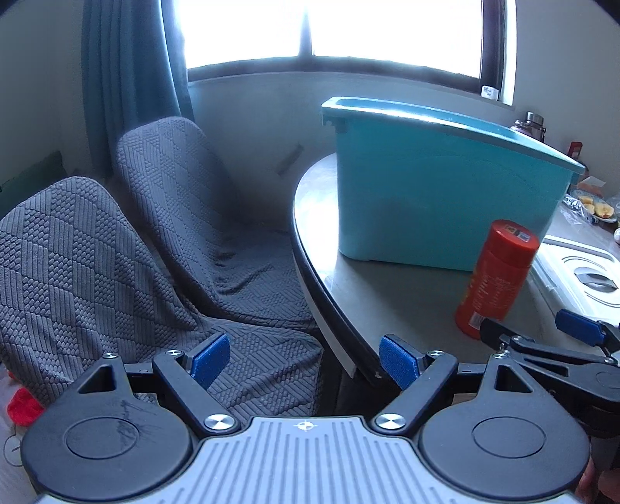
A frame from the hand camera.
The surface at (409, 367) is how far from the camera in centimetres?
10.6
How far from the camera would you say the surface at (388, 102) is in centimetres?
39.7
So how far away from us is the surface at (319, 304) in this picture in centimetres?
32.4
